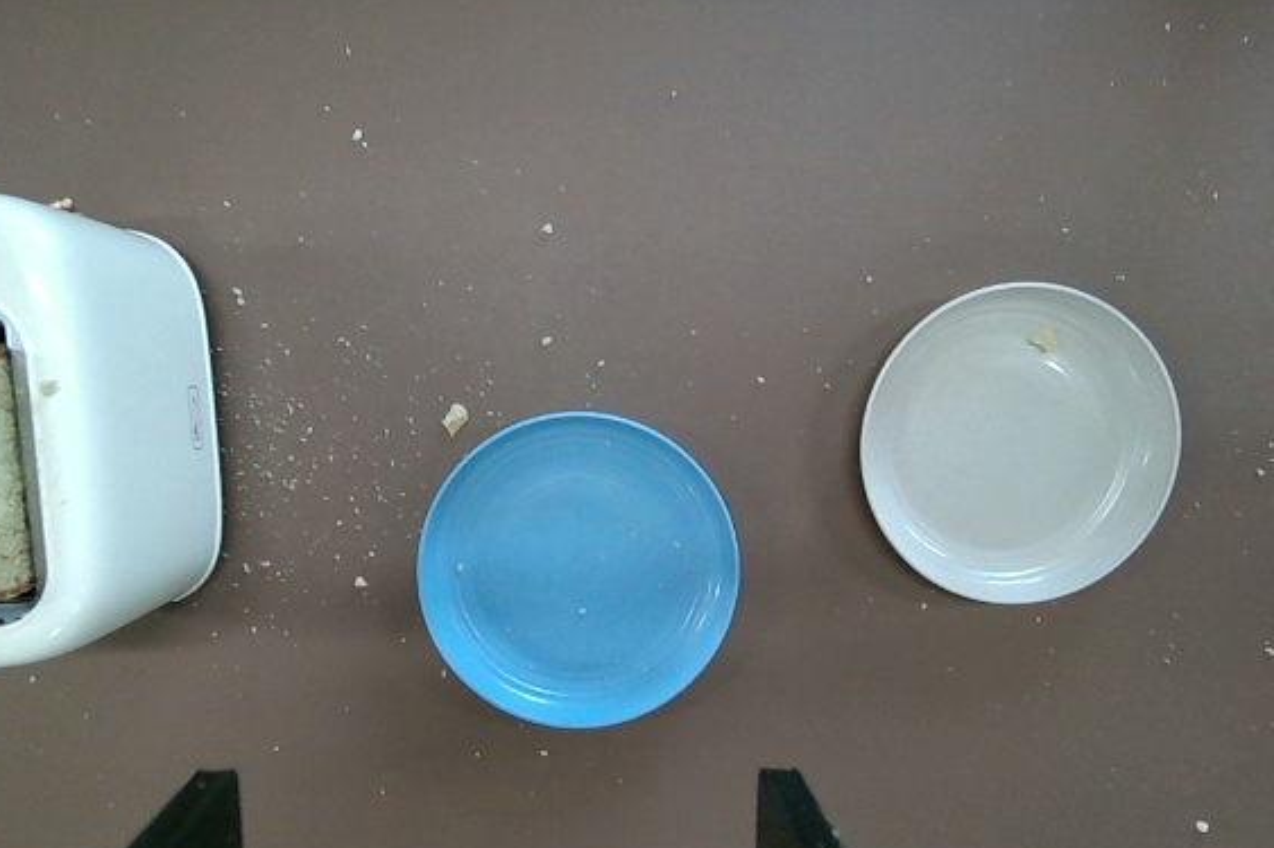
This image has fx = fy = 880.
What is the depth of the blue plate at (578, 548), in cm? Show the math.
Physical size ≈ 19.7 cm
Edge pixels: (419, 569), (738, 569)
Apparent size = 738 - 419 = 319 px
Depth = focal length · physical size / apparent size = 880 · 19.7 / 319 = 54.3 cm
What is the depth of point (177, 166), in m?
0.541
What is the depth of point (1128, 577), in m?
0.559
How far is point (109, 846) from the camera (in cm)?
58.0
